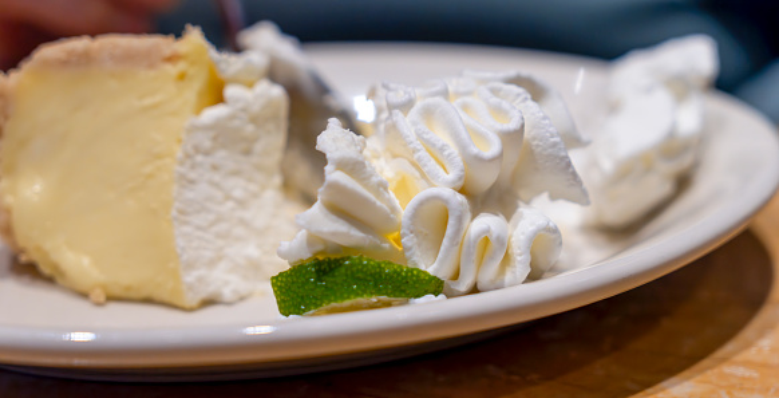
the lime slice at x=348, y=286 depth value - 26.3 centimetres.
